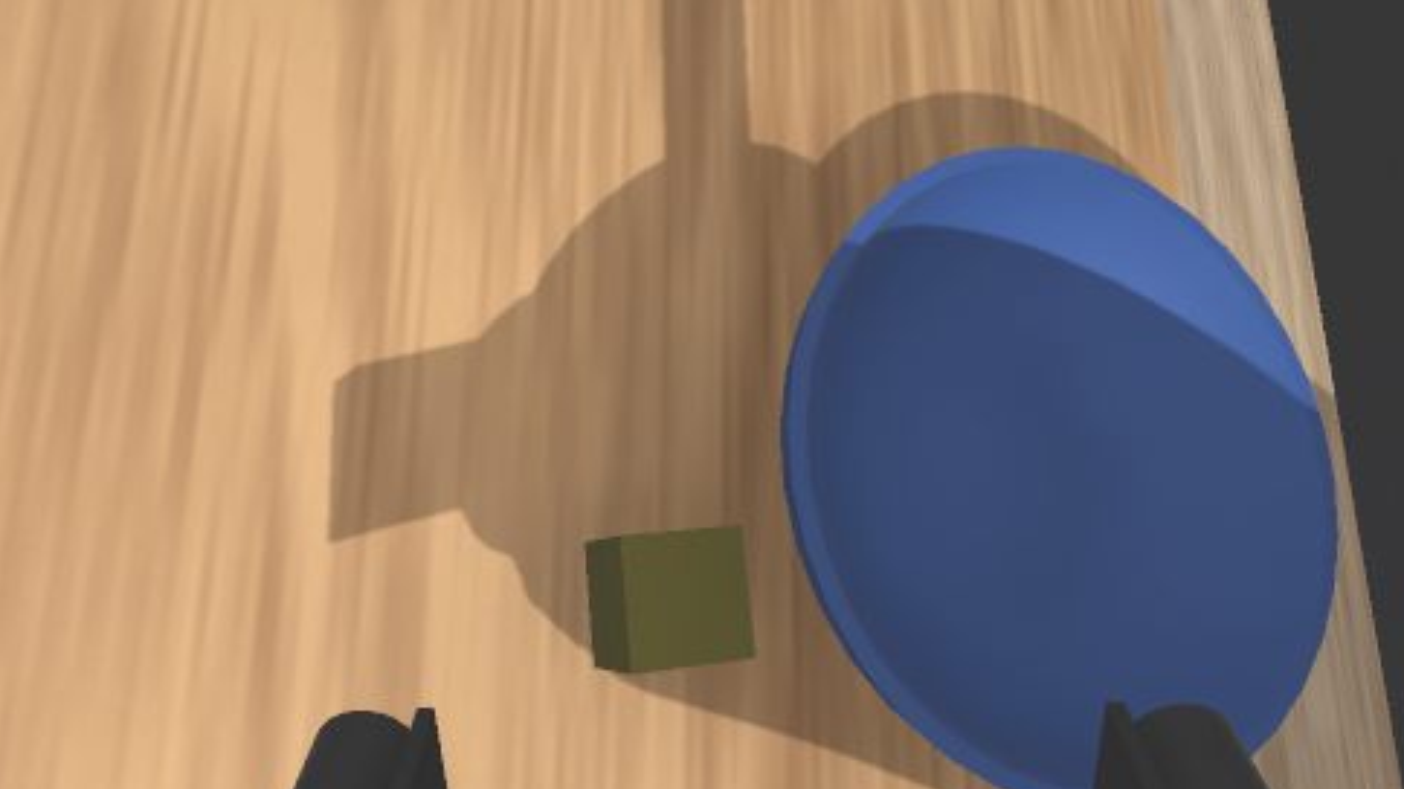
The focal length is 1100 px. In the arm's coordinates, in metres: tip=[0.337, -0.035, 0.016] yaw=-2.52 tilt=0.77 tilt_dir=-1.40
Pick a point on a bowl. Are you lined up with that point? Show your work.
Bowl: pixel (1054, 468)
Spot straight below the gripper: (570, 697)
Error right in the image: about 0.095 m
Error up in the image: about 0.039 m
Image right, in the arm's axes = (cos(yaw), sin(yaw)) = (cos(-2.52), sin(-2.52)) = (-0.813, -0.582)
Image up, in the arm's axes = (-sin(yaw), cos(yaw)) = (0.582, -0.813)
Move = error right * image right + error up * image up = 0.095 * (-0.813, -0.582) + 0.039 * (0.582, -0.813) = (-0.055, -0.087) m
New position = tip + move = (0.337, -0.035) + (-0.055, -0.087) = (0.282, -0.122) m
Distance to move = sqrt((-0.055)^2 + (-0.087)^2) = 0.103 m
Lined up (within 0.02 m)? 0.103 >= 0.02, so no
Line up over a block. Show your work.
Block: pixel (668, 599)
Spot straight below the gripper: (570, 697)
Error right in the image: about 0.010 m
Error up in the image: about 0.015 m
Image right, in the arm's axes = (cos(yaw), sin(yaw)) = (cos(-2.52), sin(-2.52)) = (-0.813, -0.582)
Image up, in the arm's axes = (-sin(yaw), cos(yaw)) = (0.582, -0.813)
Move = error right * image right + error up * image up = 0.010 * (-0.813, -0.582) + 0.015 * (0.582, -0.813) = (0.001, -0.018) m
New position = tip + move = (0.337, -0.035) + (0.001, -0.018) = (0.338, -0.053) m
Distance to move = sqrt(0.001^2 + (-0.018)^2) = 0.018 m
Lined up before moving (within 0.02 m)? 0.018 < 0.02, so yes
